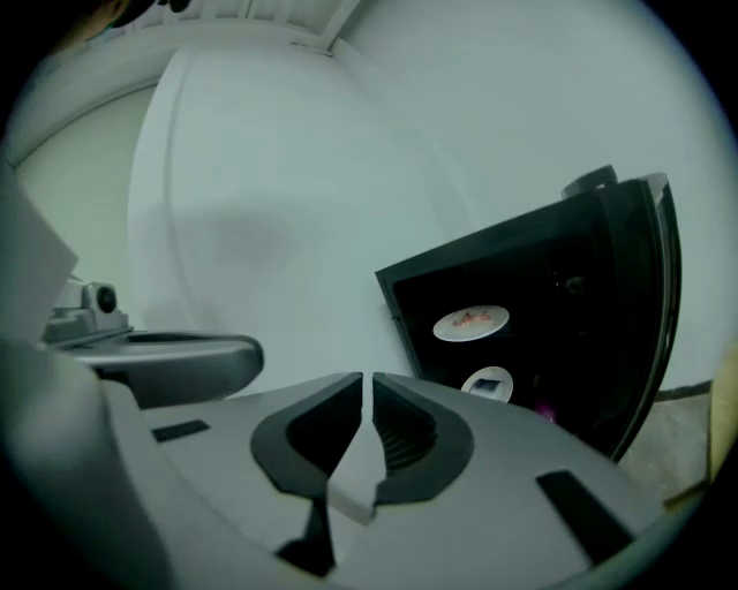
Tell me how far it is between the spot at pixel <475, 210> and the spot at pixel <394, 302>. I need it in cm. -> roughly 59.3 centimeters
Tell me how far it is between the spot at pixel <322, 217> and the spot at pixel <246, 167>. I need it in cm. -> roughly 23.7 centimeters
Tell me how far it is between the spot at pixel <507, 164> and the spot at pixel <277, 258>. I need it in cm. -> roughly 82.6 centimeters
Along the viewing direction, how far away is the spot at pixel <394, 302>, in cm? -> Looks like 36.4 centimeters.
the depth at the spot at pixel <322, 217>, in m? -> Roughly 0.429 meters.
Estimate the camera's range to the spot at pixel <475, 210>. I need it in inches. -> 24.5 inches.
